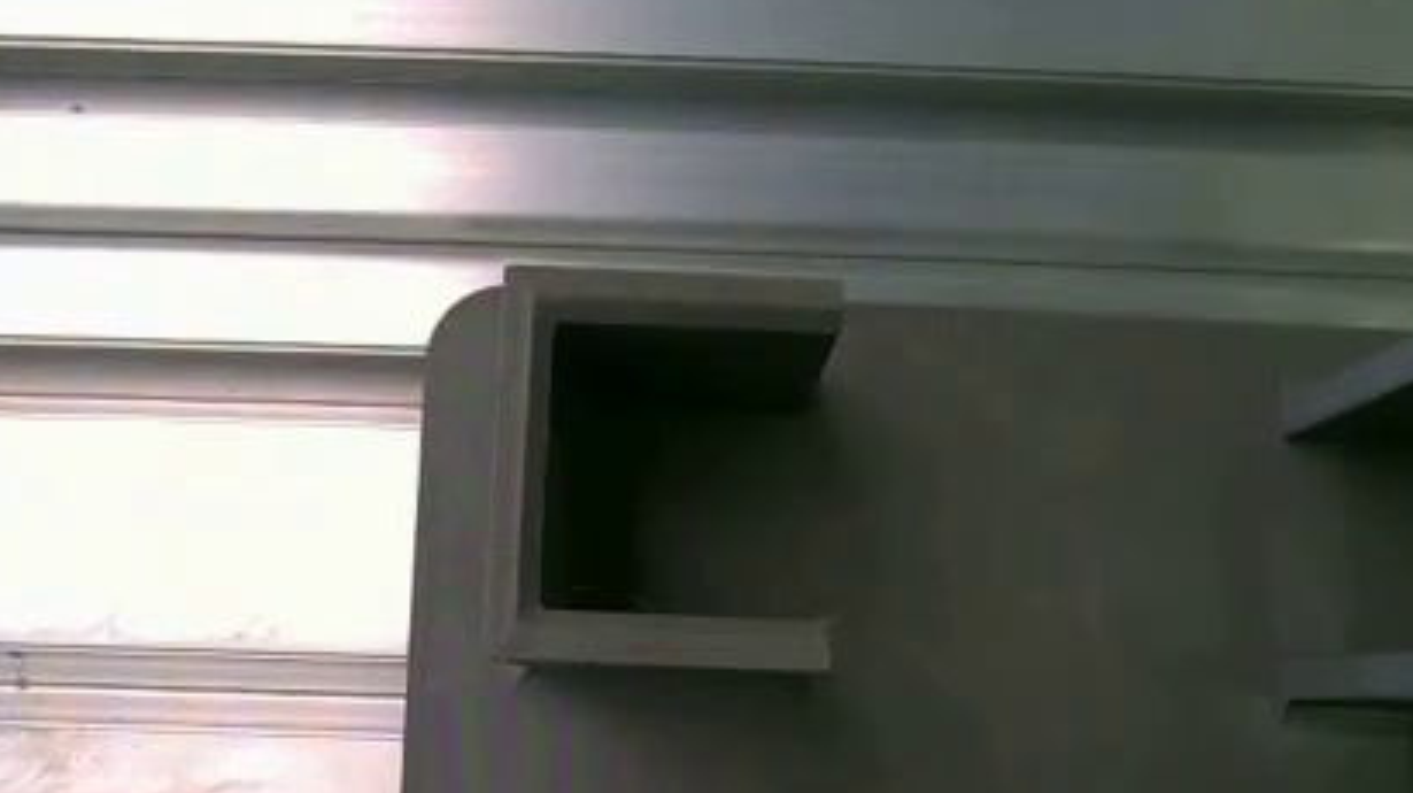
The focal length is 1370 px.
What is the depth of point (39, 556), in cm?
17.6
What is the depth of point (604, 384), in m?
0.157
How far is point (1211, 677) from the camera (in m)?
0.168
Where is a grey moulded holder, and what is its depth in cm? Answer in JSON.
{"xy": [632, 370], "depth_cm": 15.0}
